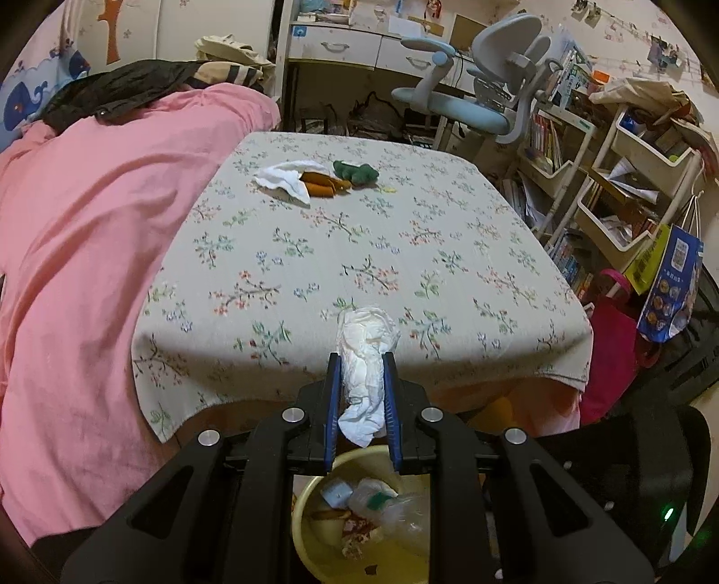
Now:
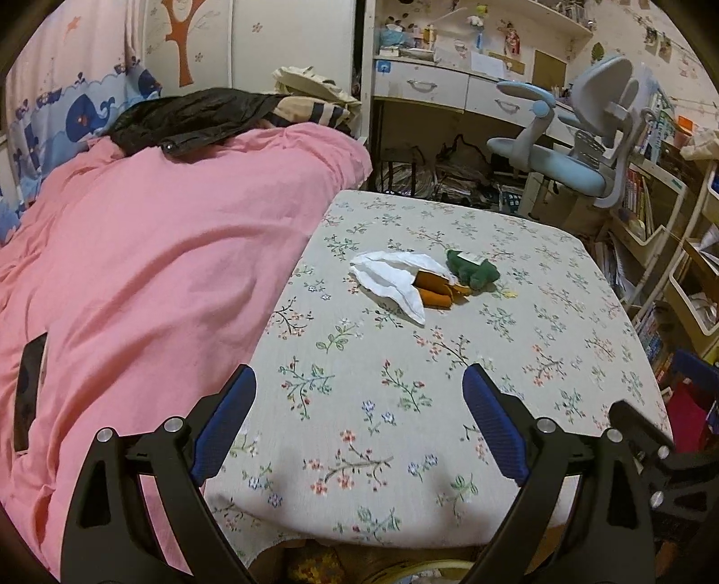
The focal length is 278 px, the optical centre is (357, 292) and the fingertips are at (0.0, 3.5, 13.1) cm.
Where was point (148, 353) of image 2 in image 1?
[94, 235]
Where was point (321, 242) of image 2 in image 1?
[230, 165]
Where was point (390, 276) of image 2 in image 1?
[281, 174]
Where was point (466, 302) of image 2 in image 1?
[348, 193]
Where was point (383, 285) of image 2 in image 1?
[276, 182]
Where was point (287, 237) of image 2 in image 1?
[203, 164]
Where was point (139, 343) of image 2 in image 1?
[87, 228]
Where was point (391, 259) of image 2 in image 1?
[283, 166]
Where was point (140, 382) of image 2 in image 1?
[87, 256]
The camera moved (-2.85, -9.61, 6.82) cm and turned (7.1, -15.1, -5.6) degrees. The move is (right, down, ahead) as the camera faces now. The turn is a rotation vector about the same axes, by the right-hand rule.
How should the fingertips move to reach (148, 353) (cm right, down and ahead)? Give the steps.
Same point in image 1: (94, 235)
Lens distortion: too large to triangulate
Depth by eye ≈ 16.0 cm
Right of the camera ≈ -15.7 cm
Down from the camera ≈ 4.6 cm
From the fingertips = (right, down, depth) − fingertips = (-15.7, 4.6, 16.0) − (0.0, 3.5, 13.1) = (-15.7, 1.1, 2.9) cm
Between the fingers? no
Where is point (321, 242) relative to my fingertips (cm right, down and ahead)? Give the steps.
Same point in image 1: (230, 165)
Lens distortion: too large to triangulate
Depth by eye ≈ 35.9 cm
Right of the camera ≈ -4.8 cm
Down from the camera ≈ -6.5 cm
From the fingertips = (right, down, depth) − fingertips = (-4.8, -6.5, 35.9) − (0.0, 3.5, 13.1) = (-4.8, -10.0, 22.8) cm
Between the fingers? no
